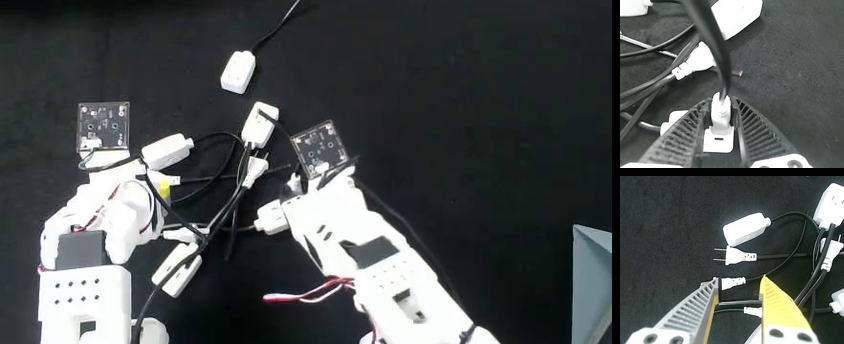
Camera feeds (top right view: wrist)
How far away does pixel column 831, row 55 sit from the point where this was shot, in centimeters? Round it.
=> 18 centimeters
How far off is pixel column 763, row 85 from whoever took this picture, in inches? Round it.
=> 7 inches
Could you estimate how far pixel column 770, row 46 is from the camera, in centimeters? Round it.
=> 18 centimeters
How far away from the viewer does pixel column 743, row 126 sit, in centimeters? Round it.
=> 10 centimeters
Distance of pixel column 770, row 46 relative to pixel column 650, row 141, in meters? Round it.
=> 0.13 meters
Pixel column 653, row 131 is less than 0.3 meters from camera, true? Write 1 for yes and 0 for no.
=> 1
